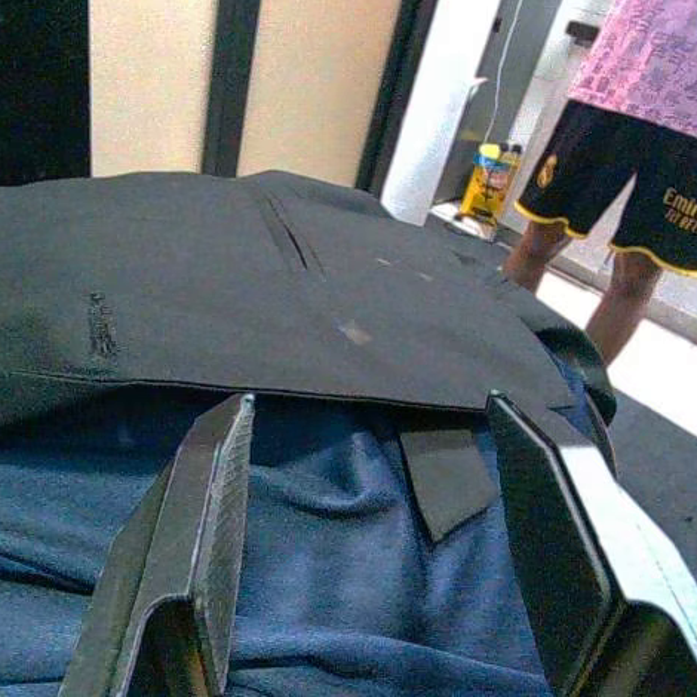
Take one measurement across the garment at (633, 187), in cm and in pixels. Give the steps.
True size ≈ 21.3 cm
Opposite edges: (612, 248), (655, 125)
Apparent size = √((655 − 612)² + (248 − 125)²) = 130 px
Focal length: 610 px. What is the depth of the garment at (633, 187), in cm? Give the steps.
Distance from the camera = focal length × true size ÷ apparent size = 610 × 21.3 ÷ 130 = 99.9 cm
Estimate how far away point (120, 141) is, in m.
0.757
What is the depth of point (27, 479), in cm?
14.0
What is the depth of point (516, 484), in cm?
9.6
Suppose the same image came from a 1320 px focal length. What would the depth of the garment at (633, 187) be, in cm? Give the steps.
Distance from the camera = focal length × true size ÷ apparent size = 1320 × 21.3 ÷ 130 = 216.3 cm
